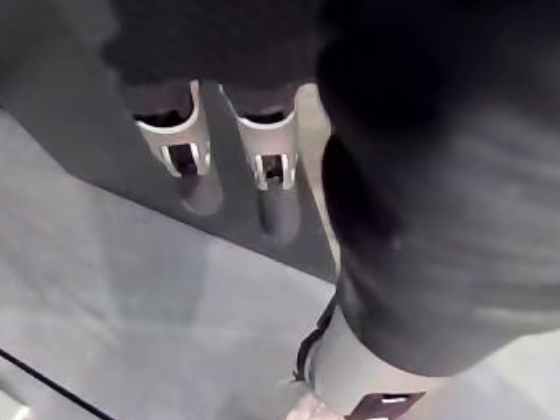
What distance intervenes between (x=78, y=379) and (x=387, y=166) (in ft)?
1.638

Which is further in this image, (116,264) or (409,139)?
(116,264)

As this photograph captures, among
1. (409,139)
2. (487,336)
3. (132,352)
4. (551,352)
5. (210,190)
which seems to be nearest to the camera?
(409,139)

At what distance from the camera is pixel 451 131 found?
62 mm

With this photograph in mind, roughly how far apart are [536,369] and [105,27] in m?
0.393

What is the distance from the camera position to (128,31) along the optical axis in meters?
0.103

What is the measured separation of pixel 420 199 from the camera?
0.072 meters

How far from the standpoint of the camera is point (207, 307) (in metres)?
0.494

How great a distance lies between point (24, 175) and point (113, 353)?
289 millimetres

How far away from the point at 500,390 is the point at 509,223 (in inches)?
14.09

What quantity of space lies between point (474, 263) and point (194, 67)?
0.220ft

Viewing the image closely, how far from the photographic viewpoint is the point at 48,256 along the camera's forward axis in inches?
22.91

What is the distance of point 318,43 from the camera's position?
3.04 inches

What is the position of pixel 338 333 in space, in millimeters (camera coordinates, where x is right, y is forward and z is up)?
(15, 124, -33)

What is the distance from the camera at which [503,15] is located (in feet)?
0.176

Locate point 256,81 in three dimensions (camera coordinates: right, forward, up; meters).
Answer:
(-0.004, 0.102, 0.025)

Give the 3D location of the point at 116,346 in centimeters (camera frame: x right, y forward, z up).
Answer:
(-16.4, 49.7, -13.9)

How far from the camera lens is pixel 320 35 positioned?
75 mm

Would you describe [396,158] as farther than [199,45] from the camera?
No

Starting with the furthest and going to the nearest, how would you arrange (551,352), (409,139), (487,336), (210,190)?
(551,352) → (210,190) → (487,336) → (409,139)

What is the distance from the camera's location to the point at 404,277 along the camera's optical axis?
8.5cm

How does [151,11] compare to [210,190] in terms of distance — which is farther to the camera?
[210,190]
